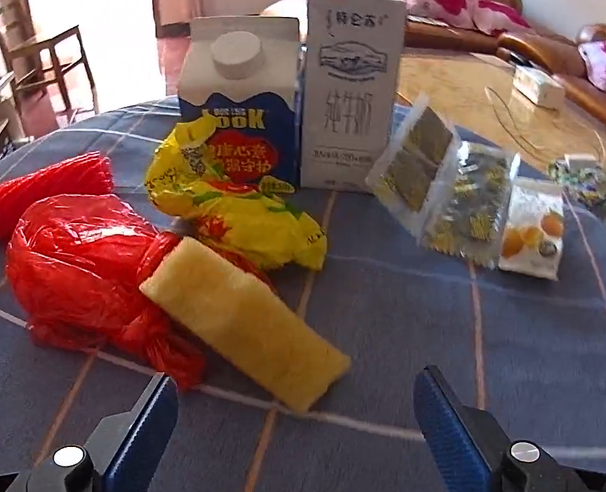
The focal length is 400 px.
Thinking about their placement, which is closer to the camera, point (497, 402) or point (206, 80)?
point (497, 402)

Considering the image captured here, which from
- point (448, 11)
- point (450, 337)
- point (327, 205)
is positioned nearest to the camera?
point (450, 337)

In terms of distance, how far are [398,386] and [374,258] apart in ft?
0.261

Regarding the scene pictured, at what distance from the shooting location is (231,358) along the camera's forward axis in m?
0.142

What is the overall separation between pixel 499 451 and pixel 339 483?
0.285 feet

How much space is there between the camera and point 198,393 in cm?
15.9

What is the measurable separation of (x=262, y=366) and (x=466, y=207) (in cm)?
17.3

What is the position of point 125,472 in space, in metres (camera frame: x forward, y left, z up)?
(0.065, 0.035, -0.044)

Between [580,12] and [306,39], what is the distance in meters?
2.948

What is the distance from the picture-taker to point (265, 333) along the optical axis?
5.76 inches

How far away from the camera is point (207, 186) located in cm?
20.2

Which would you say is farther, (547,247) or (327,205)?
(327,205)

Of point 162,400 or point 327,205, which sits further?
point 327,205

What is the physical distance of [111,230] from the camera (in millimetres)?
183

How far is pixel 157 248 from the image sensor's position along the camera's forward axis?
0.180 metres

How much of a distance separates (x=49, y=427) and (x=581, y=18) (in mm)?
3142

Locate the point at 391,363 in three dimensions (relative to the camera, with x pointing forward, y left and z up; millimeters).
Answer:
(173, -40, -53)

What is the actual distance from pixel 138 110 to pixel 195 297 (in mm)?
273

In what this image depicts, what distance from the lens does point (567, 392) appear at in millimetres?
155

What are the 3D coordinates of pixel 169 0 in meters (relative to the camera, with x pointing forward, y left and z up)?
(2.811, 1.093, 2.082)

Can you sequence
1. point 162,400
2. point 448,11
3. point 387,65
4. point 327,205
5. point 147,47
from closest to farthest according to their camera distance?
1. point 162,400
2. point 387,65
3. point 327,205
4. point 448,11
5. point 147,47

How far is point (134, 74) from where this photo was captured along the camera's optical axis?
7.537 feet

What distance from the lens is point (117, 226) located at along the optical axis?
0.188 m
